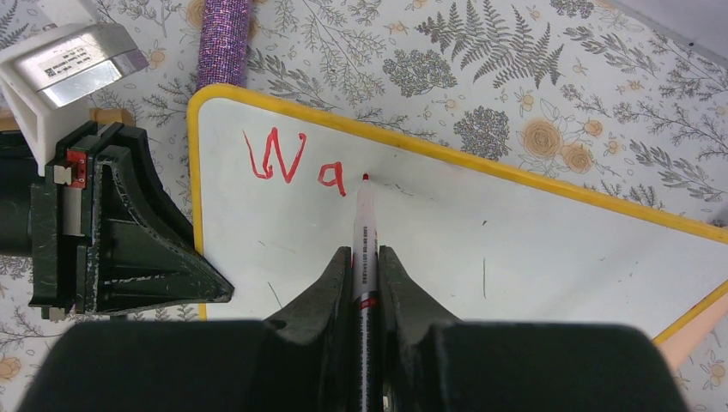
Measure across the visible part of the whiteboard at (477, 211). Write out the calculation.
Actual span ≈ 26.8 cm
Edge pixels: (194, 201), (692, 220)
Span in the image = √((692 − 194)² + (220 − 201)²) = 498 px
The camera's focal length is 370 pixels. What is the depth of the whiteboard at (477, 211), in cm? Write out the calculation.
Depth = focal length × actual span / span in the image = 370 × 26.8 / 498 = 19.9 cm
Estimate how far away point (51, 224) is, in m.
0.183
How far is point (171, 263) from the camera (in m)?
0.230
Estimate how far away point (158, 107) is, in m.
0.350
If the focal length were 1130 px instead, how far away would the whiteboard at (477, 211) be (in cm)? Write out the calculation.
Depth = focal length × actual span / span in the image = 1130 × 26.8 / 498 = 60.8 cm
